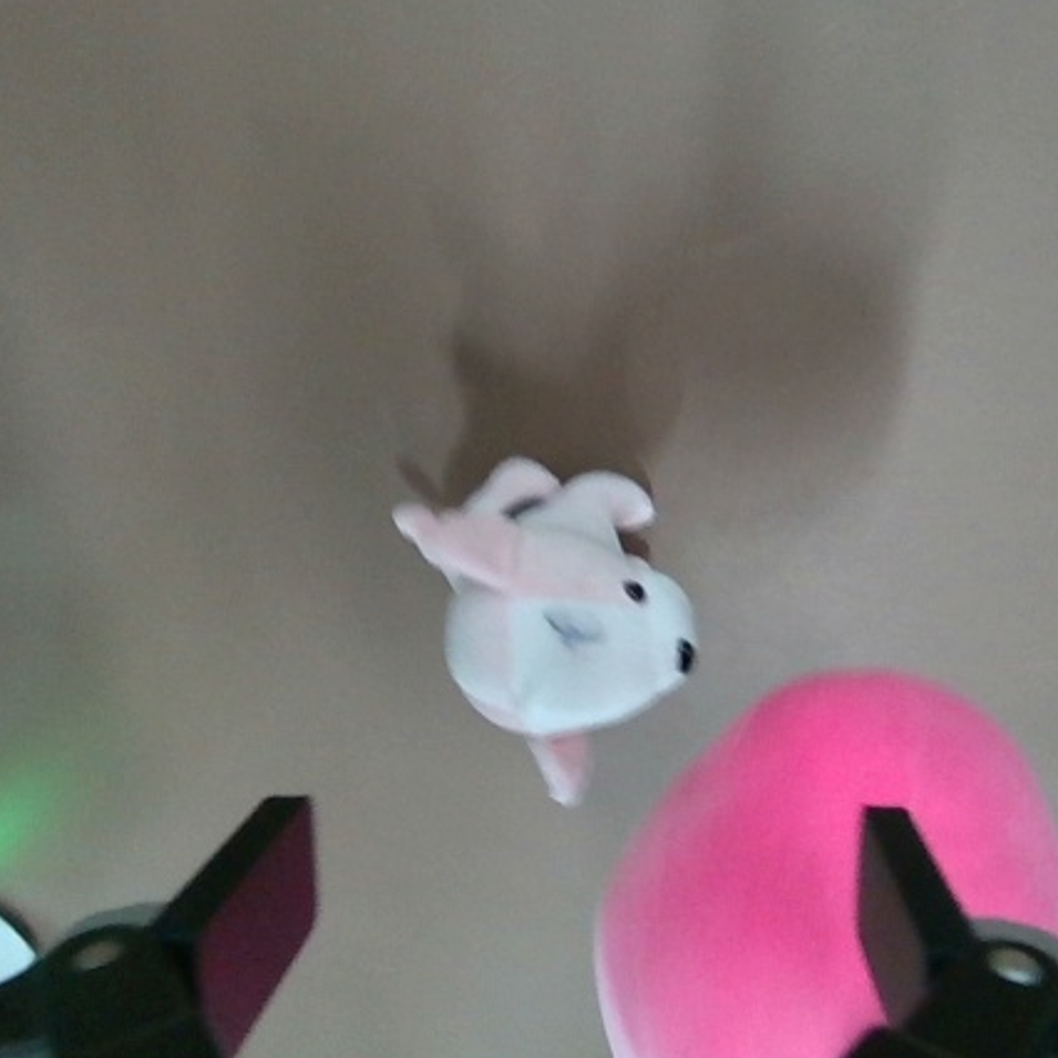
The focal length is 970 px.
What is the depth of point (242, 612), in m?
0.60
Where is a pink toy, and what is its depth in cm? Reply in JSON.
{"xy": [731, 967], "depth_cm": 17.7}
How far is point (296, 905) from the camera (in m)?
0.15
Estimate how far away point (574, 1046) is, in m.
0.77
